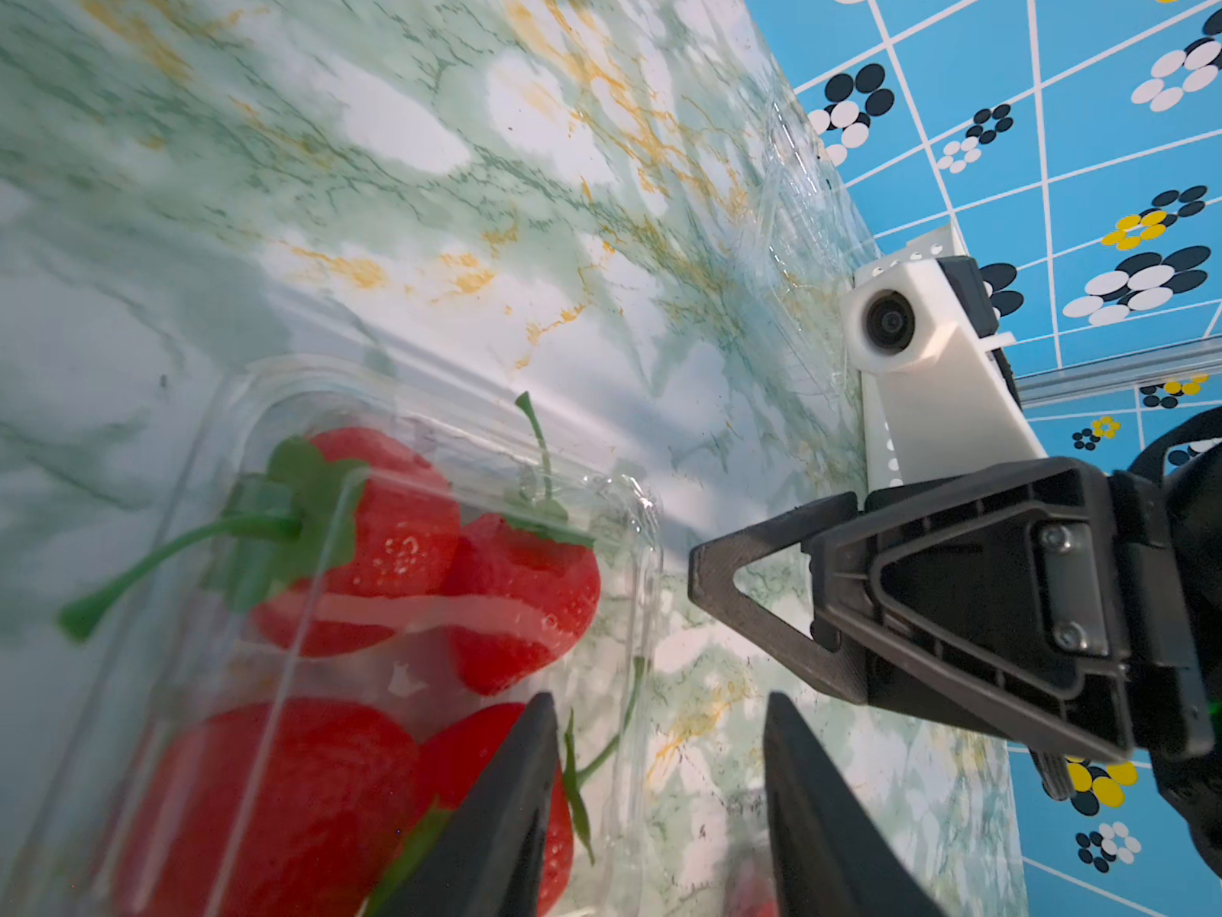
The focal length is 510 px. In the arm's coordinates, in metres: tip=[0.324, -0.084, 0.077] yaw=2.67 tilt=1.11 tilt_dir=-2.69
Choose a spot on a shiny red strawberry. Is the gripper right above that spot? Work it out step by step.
Shiny red strawberry: at (460, 750)
Going straight down, the gripper lands at: (477, 695)
Gap right in the picture ~ -0.008 m
Gap up in the picture ~ -0.009 m
Picture right, in the arm's axes = (cos(yaw), sin(yaw)) = (cos(2.67), sin(2.67)) = (-0.891, 0.454)
Picture up, in the arm's axes = (-sin(yaw), cos(yaw)) = (-0.454, -0.891)
Move = gap right * picture right + gap up * picture up = -0.008 * (-0.891, 0.454) + (-0.009) * (-0.454, -0.891) = (0.011, 0.004) m
New position = tip + move = (0.324, -0.084) + (0.011, 0.004) = (0.335, -0.080) m
Distance to move = sqrt(0.011**2 + 0.004**2) = 0.012 m
Lined up (within 0.02 m)? 0.012 < 0.02, so yes
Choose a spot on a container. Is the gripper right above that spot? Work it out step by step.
Container: at (225, 800)
Going straight down, the gripper lands at: (477, 695)
Gap right in the picture ~ -0.050 m
Gap up in the picture ~ -0.011 m
Picture right, in the arm's axes = (cos(yaw), sin(yaw)) = (cos(2.67), sin(2.67)) = (-0.891, 0.454)
Picture up, in the arm's axes = (-sin(yaw), cos(yaw)) = (-0.454, -0.891)
Move = gap right * picture right + gap up * picture up = -0.050 * (-0.891, 0.454) + (-0.011) * (-0.454, -0.891) = (0.050, -0.013) m
New position = tip + move = (0.324, -0.084) + (0.050, -0.013) = (0.374, -0.097) m
Distance to move = sqrt(0.050**2 + (-0.013)**2) = 0.052 m
Lined up (within 0.02 m)? 0.052 >= 0.02, so no
